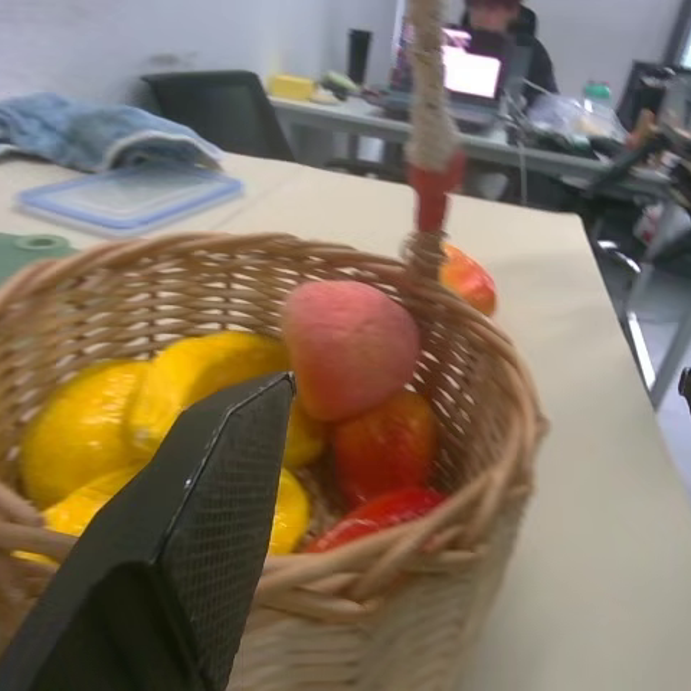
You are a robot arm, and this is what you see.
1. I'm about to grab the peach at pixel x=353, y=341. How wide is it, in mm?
Probably around 58 mm.
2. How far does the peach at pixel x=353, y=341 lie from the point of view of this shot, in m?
0.240 m or so.
